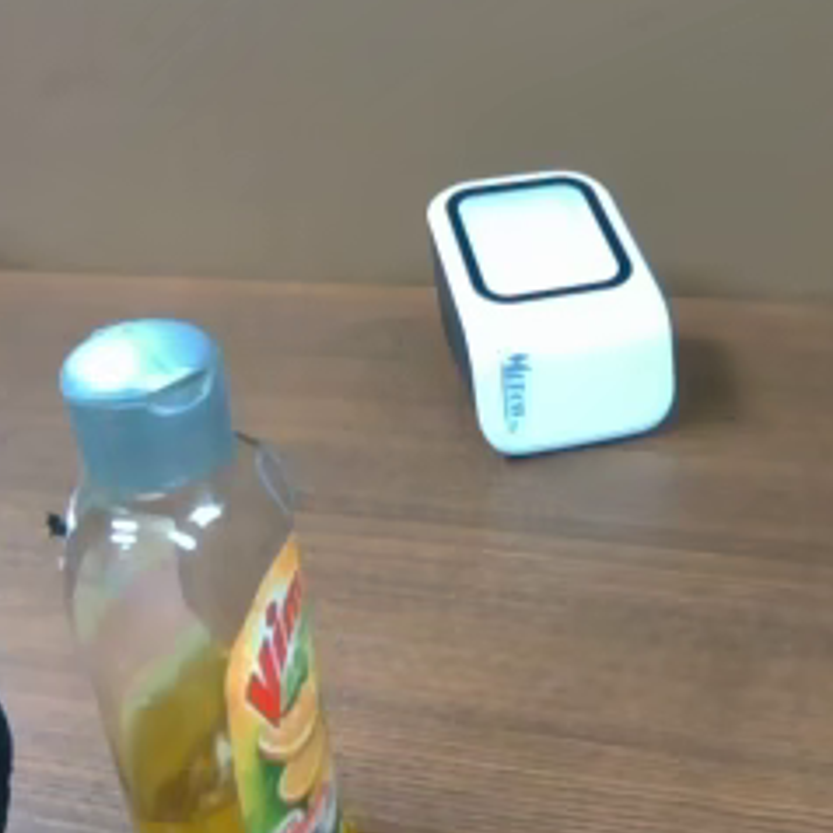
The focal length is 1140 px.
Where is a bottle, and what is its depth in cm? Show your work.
Location: (190, 610)
Edge pixels: (88, 669), (304, 625)
Size in the image = sqrt((304 - 88)^2 + (669 - 625)^2) = 220 px
True size ≈ 4.5 cm
Depth = focal length * true size / size in the image = 1140 * 4.5 / 220 = 23.3 cm
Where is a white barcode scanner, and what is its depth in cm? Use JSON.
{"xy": [554, 309], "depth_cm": 48.3}
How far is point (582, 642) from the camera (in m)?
0.386
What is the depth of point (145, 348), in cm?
22.3
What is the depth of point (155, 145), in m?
0.665
